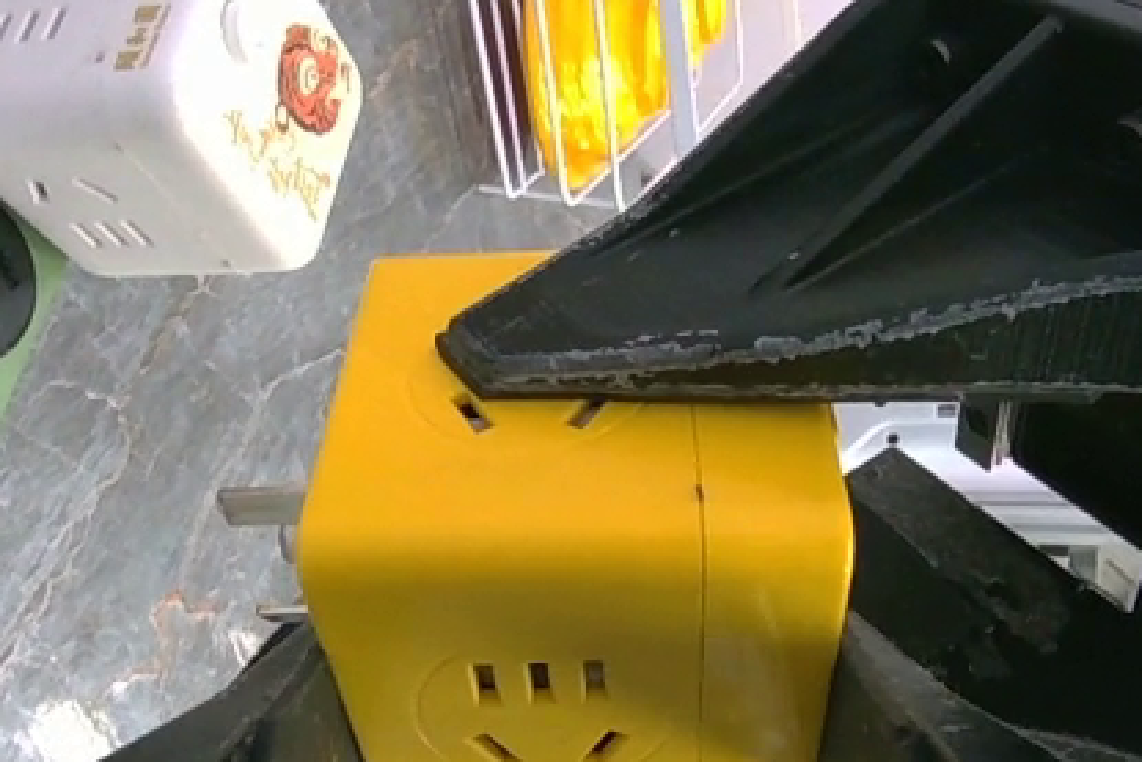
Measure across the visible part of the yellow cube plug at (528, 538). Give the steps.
Real span ≈ 5.8 cm
Edge pixels: (300, 542), (851, 534)
Apparent span = sqrt((851 - 300)^2 + (542 - 534)^2) = 551 px
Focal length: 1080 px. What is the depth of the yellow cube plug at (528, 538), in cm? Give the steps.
Depth = focal length * real span / apparent span = 1080 * 5.8 / 551 = 11.4 cm
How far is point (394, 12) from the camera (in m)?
0.43
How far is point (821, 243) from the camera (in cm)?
12.4
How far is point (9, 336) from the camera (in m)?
0.23
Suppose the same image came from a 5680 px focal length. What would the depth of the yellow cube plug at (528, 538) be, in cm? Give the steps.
Depth = focal length * real span / apparent span = 5680 * 5.8 / 551 = 59.8 cm
